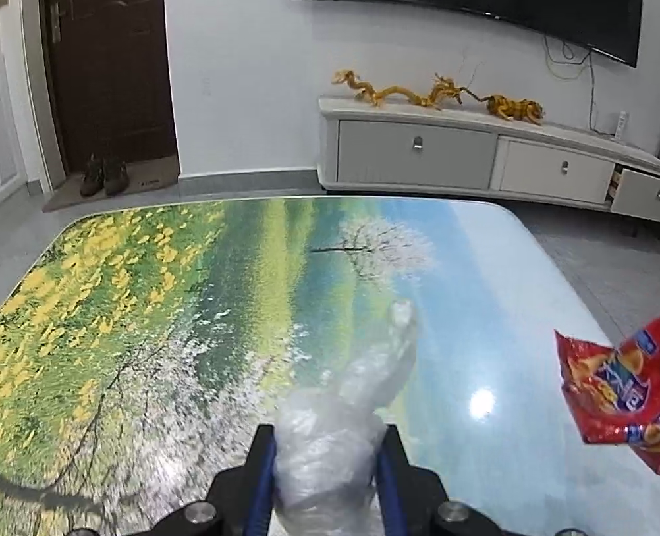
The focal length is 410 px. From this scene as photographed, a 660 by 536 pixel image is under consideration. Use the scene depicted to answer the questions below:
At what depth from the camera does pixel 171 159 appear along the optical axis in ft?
6.979

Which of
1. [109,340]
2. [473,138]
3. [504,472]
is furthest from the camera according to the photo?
[473,138]

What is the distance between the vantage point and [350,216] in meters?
0.451

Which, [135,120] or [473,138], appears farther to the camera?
[135,120]

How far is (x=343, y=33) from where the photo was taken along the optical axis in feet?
4.527

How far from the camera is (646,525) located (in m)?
0.149

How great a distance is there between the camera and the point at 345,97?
1485mm

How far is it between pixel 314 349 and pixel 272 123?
4.838 ft

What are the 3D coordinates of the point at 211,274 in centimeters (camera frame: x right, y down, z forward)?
(-10.7, 0.4, 35.6)

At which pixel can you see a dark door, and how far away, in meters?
(109,30), 1.743 meters

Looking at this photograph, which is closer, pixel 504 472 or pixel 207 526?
pixel 207 526

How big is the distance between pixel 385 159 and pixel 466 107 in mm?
460

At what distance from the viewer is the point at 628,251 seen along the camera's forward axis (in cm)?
144.7

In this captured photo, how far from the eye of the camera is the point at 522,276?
0.363 metres

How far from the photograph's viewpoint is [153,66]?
6.220ft

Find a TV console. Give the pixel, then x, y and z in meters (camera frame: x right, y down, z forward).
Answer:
(498,163), at (0.625, -0.409, 1.399)

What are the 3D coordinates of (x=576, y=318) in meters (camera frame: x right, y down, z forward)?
(0.220, 0.037, 0.311)

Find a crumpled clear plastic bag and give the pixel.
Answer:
(346,411)

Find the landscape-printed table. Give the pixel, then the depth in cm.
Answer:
(136, 314), 30.8 cm

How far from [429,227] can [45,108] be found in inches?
96.72

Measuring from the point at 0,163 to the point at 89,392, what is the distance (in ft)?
7.630
